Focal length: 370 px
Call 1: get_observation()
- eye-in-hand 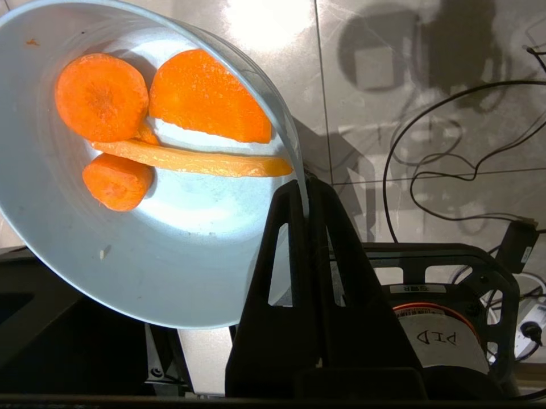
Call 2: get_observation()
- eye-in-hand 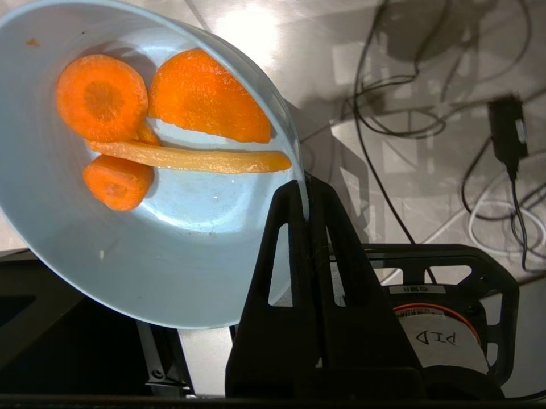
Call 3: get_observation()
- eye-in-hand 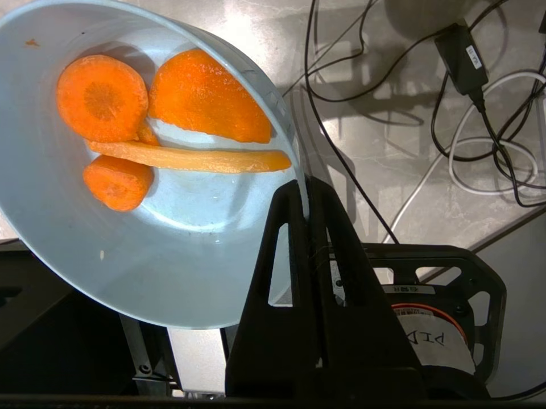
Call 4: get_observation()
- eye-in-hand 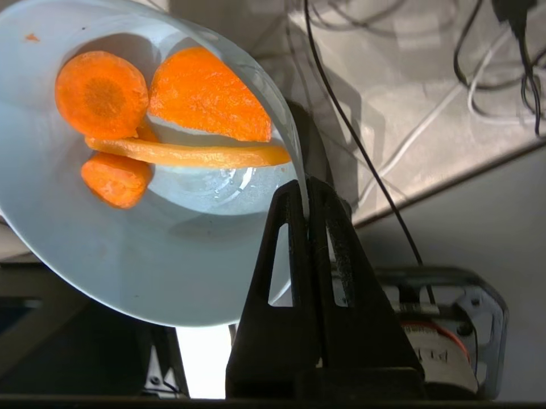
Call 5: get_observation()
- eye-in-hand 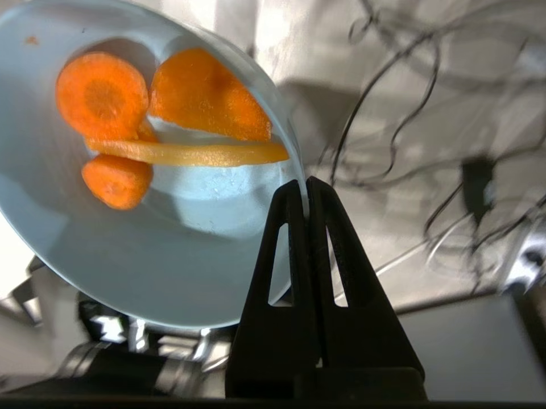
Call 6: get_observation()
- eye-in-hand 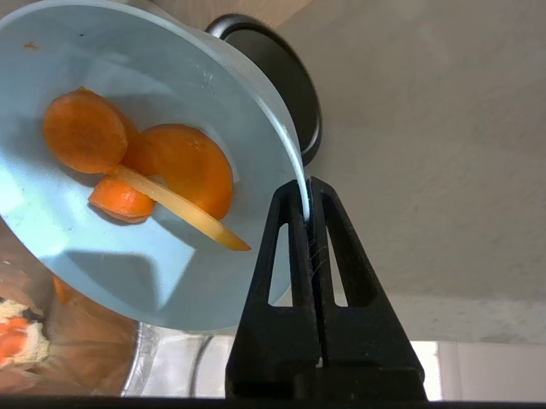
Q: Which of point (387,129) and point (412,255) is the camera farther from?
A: point (387,129)
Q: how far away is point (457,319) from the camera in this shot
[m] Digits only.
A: 0.366
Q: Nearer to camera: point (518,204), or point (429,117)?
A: point (518,204)
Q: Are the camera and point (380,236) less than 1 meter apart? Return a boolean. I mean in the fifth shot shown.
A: True
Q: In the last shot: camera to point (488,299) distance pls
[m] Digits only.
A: 0.352
